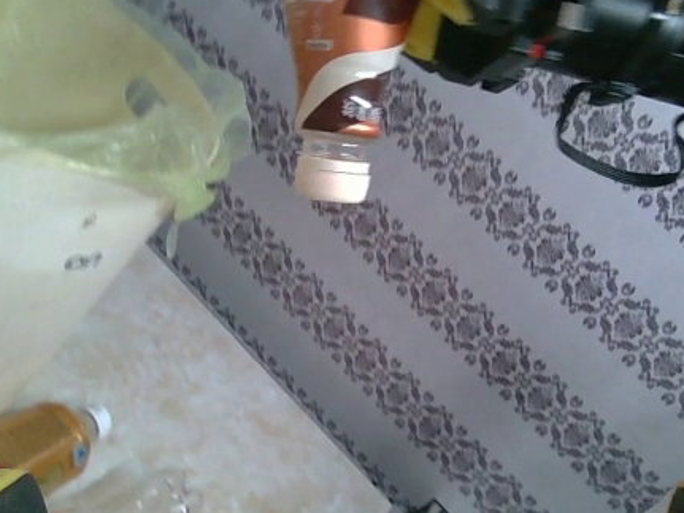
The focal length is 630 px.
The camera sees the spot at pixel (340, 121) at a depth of 0.259 m.
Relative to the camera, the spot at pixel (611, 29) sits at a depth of 0.252 m.
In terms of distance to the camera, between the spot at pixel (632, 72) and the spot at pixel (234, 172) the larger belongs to the spot at pixel (234, 172).
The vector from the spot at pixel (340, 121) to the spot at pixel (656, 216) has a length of 0.521 m.
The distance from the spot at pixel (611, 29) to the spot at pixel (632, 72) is 0.024 m.
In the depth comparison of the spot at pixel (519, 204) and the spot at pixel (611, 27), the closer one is the spot at pixel (611, 27).
